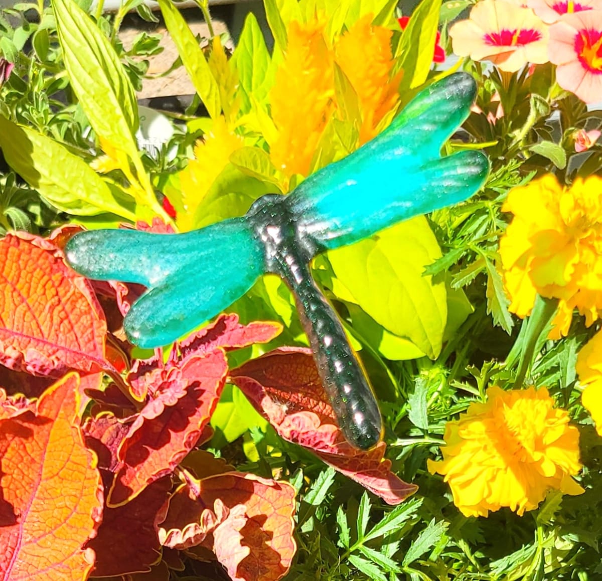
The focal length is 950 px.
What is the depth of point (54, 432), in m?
0.28
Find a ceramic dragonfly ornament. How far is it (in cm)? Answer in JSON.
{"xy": [297, 241], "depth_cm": 30.6}
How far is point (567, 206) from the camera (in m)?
0.32
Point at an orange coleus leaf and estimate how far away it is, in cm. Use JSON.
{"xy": [313, 418], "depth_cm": 31.2}
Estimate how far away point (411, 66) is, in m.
0.43
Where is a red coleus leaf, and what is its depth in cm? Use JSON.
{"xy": [178, 401], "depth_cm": 30.3}
